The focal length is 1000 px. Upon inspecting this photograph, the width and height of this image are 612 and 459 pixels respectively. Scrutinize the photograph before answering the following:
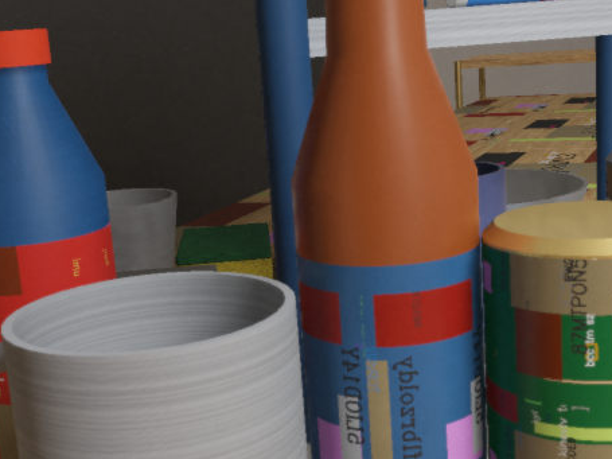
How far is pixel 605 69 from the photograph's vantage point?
0.82 meters

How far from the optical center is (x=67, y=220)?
1.230ft

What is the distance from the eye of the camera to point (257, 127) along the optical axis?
1.61 m

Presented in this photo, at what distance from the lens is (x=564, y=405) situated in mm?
294

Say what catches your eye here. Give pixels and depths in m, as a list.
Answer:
- can [593, 385]: 0.290 m

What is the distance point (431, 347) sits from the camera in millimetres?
306

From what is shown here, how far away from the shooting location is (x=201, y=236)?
75.9 centimetres

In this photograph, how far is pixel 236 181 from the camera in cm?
154.1

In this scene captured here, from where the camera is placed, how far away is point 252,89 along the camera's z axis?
1.59 metres
